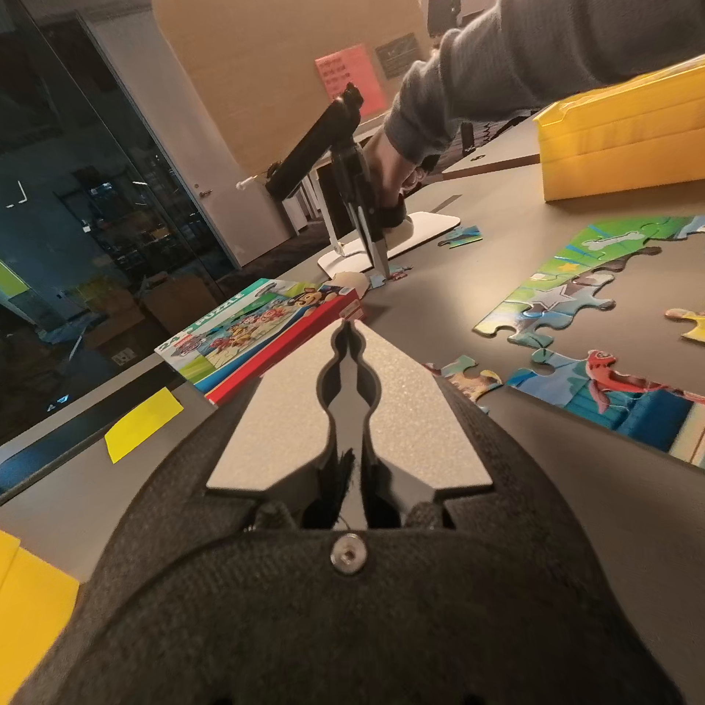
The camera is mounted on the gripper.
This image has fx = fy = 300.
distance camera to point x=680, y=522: 12.2 cm.
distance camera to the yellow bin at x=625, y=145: 32.9 cm.
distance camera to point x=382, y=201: 33.3 cm.
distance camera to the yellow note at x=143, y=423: 32.9 cm.
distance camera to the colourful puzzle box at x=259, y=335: 30.8 cm.
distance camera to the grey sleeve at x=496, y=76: 22.7 cm.
